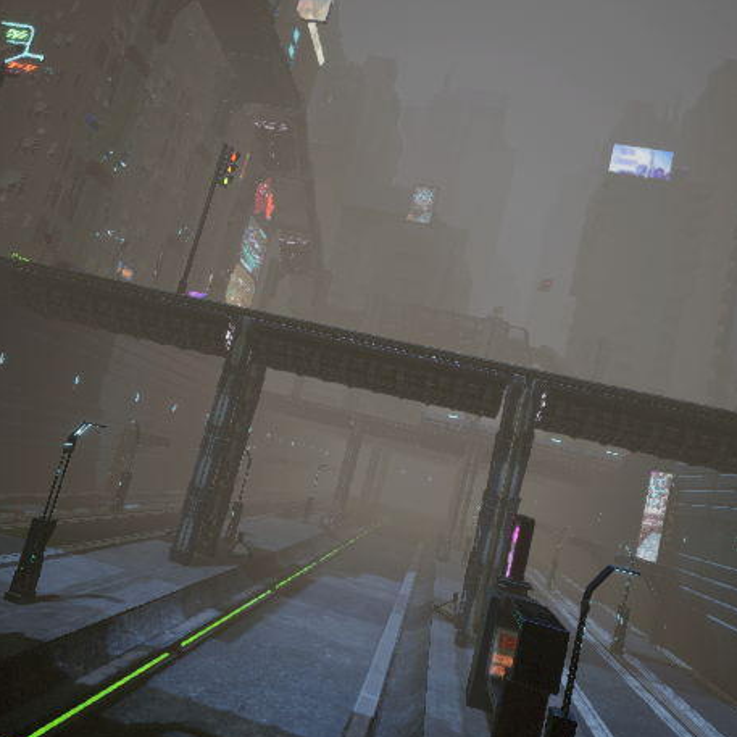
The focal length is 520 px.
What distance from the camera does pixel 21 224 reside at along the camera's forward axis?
40.0m

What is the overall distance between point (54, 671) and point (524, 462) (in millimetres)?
18055

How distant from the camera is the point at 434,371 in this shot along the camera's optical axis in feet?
76.7

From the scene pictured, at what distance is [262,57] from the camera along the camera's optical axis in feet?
154

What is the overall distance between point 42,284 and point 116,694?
21410 mm

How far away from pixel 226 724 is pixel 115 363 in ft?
94.2

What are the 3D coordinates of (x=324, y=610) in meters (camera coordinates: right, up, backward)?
(-2.17, -12.32, -25.23)

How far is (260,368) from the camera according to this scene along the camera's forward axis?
27.1 m

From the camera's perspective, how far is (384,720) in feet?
49.5

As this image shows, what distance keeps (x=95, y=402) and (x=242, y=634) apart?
22.3 m

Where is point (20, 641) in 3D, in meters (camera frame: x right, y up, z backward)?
(-8.86, -6.99, -12.87)

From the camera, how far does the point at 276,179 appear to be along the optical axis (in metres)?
60.8

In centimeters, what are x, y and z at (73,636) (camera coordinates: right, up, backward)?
(-824, -754, -1409)

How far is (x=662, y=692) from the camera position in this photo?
2127 cm

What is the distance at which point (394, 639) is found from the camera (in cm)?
2099

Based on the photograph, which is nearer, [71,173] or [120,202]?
[71,173]

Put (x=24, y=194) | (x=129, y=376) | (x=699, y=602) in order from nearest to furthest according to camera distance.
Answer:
(x=699, y=602) → (x=129, y=376) → (x=24, y=194)

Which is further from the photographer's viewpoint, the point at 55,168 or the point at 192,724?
the point at 55,168

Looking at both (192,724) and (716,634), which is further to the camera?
(716,634)

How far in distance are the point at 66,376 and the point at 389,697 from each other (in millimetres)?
27065

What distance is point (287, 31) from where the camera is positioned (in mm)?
78378

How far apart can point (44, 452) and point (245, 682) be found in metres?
22.8

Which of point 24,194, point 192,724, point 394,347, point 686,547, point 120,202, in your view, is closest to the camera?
point 192,724
